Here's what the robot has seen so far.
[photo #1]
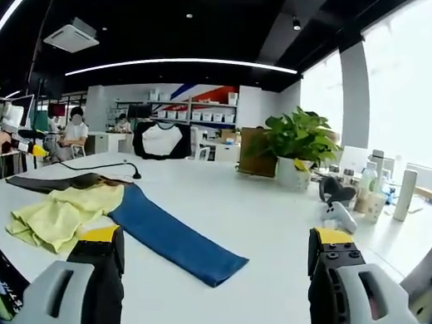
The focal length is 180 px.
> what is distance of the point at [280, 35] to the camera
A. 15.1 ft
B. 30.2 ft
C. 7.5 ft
C. 7.5 ft
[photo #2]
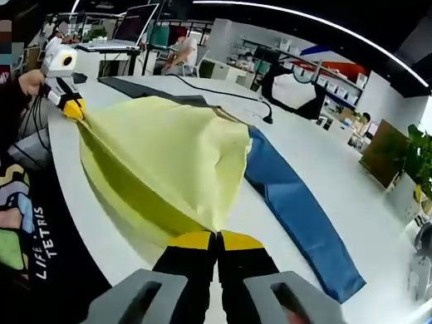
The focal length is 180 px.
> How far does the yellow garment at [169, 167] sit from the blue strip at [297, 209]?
0.7 ft
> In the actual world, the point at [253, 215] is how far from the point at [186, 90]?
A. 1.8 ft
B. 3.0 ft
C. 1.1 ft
A. 1.8 ft
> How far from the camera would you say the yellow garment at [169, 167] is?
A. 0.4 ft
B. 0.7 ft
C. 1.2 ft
B. 0.7 ft
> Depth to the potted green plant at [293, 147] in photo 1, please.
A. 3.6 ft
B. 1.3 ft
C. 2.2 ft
C. 2.2 ft
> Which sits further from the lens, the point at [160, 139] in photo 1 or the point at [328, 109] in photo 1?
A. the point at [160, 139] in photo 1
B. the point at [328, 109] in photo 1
B. the point at [328, 109] in photo 1
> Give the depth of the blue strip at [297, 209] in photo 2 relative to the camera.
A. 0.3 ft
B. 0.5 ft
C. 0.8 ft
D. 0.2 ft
C. 0.8 ft
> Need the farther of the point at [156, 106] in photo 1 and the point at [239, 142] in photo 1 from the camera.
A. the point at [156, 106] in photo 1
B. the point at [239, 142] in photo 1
A. the point at [156, 106] in photo 1
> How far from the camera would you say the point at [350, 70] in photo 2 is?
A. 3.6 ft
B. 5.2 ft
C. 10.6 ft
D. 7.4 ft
C. 10.6 ft
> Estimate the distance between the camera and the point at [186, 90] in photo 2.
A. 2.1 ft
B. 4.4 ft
A. 2.1 ft
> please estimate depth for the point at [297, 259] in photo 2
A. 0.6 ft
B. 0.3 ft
A. 0.6 ft
